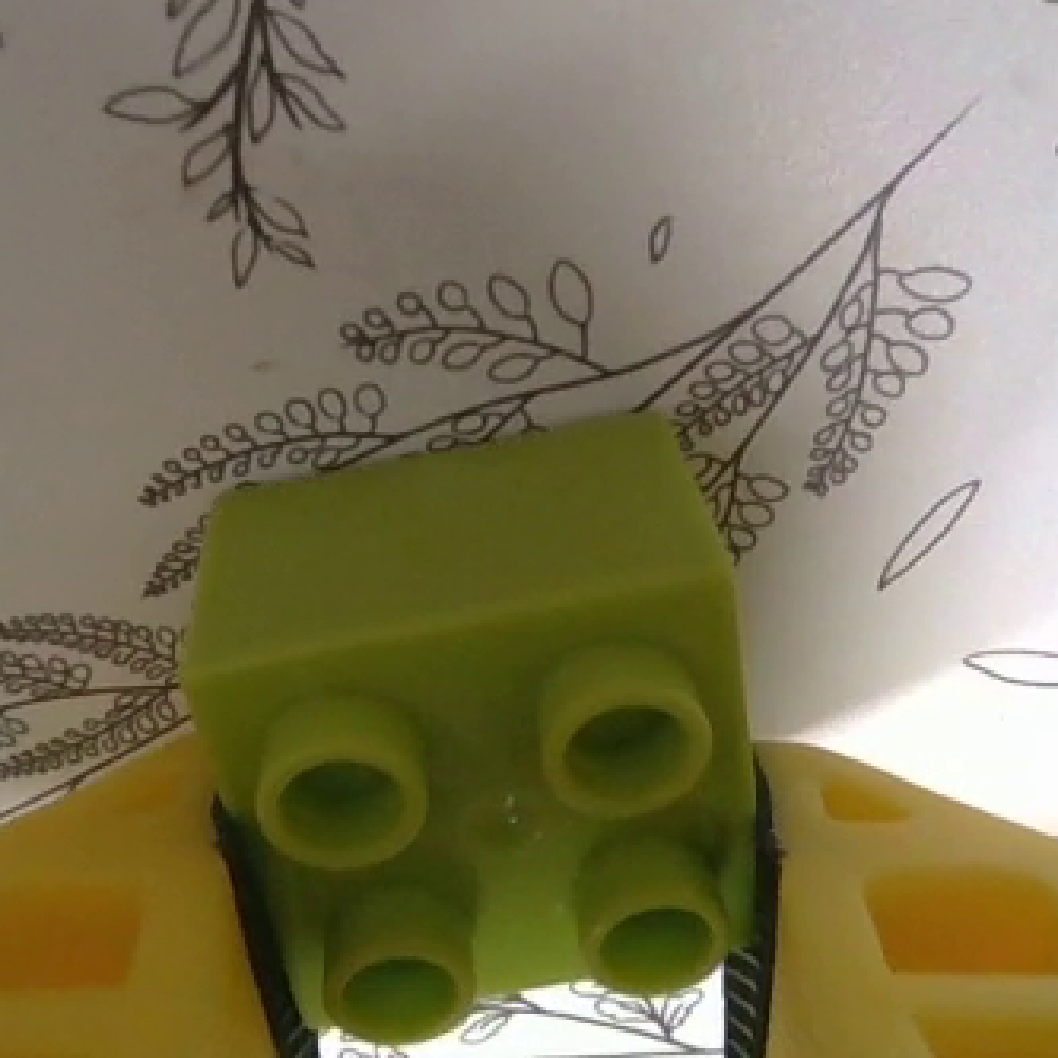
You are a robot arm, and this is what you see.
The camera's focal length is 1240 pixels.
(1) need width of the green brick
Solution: 32 mm
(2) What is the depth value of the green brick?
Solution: 74 mm
